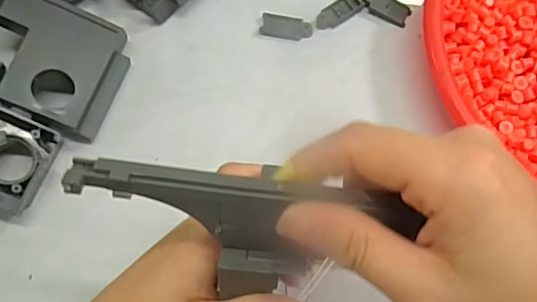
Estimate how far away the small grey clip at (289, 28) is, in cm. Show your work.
Endpoints: (259, 23), (312, 33)
Actual span ≈ 3.7 cm
Apparent span = √((312 − 259)² + (33 − 23)²) = 54 px
Focal length ≈ 510 px
Depth = focal length × actual span / apparent span = 510 × 3.7 / 54 = 34.9 cm
